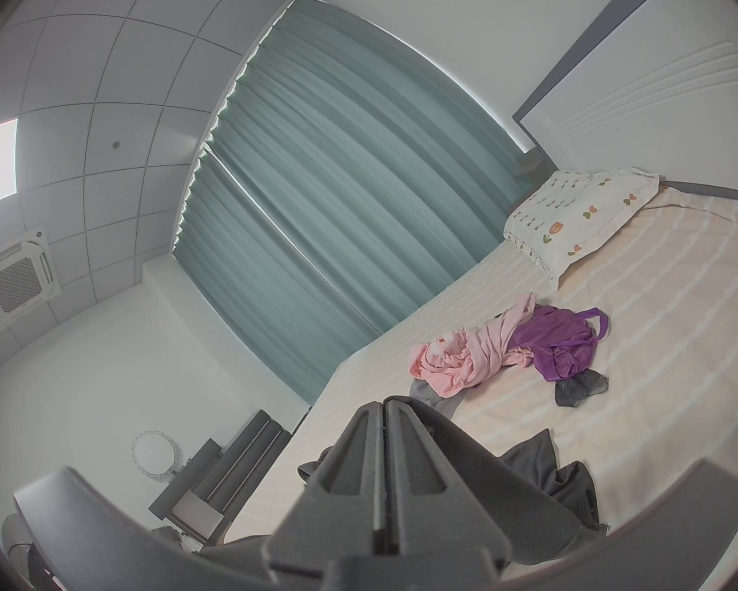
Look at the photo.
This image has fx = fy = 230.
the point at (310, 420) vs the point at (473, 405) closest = the point at (473, 405)
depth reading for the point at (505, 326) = 0.47 metres
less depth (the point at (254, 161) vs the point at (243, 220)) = the point at (254, 161)
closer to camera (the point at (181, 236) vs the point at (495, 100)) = the point at (495, 100)
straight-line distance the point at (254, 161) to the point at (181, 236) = 1.64 metres
